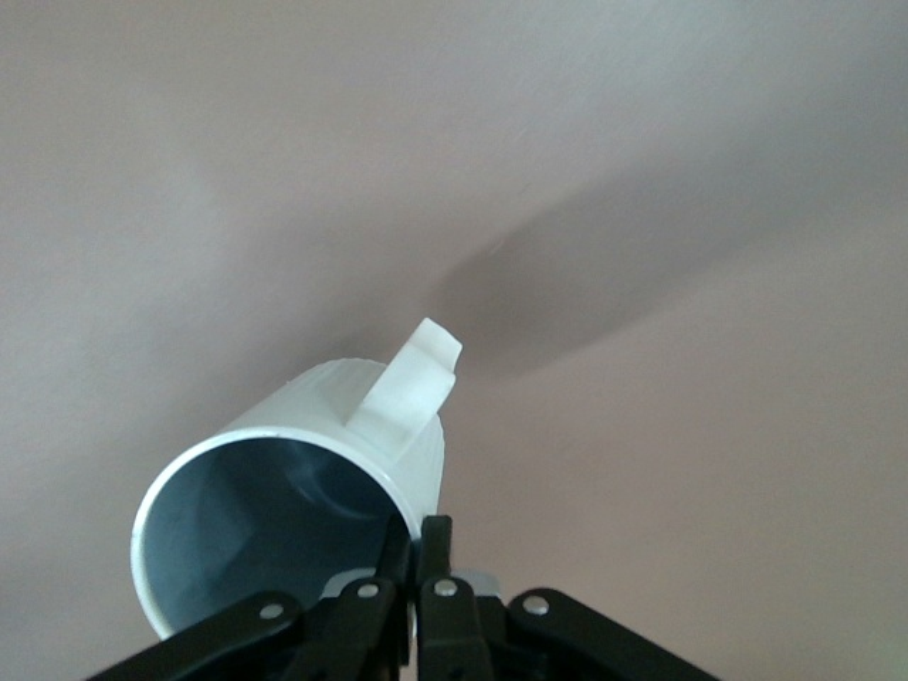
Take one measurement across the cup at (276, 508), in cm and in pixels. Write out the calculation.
True size ≈ 9.6 cm
Edges: (139, 596), (440, 405)
Size in pixels = √((440 - 139)² + (596 - 405)²) = 356 px
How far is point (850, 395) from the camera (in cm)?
33.6
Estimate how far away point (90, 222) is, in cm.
31.4
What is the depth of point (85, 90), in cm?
29.1
